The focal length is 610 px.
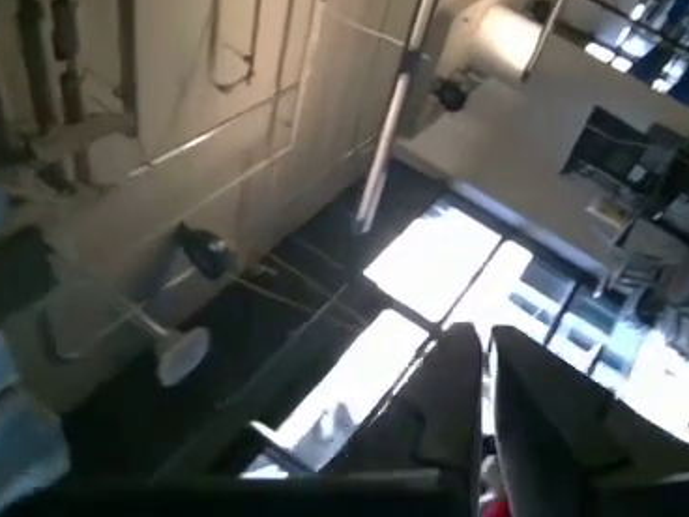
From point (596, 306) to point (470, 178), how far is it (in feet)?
4.859

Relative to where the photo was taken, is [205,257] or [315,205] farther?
[315,205]

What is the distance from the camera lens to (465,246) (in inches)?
200.02

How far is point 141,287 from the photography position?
12.366ft

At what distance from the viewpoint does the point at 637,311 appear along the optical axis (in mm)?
4638

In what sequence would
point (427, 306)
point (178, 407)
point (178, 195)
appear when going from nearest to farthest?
point (178, 195), point (178, 407), point (427, 306)

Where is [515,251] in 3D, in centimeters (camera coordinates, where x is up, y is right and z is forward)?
(5.5, 147.3, 506.8)

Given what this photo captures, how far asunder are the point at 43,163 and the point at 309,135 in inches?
83.09

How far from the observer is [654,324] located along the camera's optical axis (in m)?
4.597

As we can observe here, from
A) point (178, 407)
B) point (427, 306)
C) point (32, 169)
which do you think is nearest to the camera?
point (32, 169)

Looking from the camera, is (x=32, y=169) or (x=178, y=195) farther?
(x=178, y=195)

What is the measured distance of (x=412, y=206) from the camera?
206.05 inches

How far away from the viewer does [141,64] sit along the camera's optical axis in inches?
111.12

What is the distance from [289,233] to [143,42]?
7.706 ft

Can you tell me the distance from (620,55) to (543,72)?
613 millimetres

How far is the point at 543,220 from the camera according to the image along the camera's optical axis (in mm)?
4762

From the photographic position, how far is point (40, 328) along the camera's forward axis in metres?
3.289

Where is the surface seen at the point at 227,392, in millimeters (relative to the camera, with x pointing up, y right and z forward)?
(-868, -739, 4127)

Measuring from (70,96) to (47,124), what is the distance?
5.39 inches

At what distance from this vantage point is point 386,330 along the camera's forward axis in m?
4.581

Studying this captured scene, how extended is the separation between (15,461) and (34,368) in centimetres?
46.0

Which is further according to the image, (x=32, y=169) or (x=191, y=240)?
(x=191, y=240)

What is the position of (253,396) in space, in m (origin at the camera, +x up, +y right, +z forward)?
(-0.907, -0.580, 4.173)
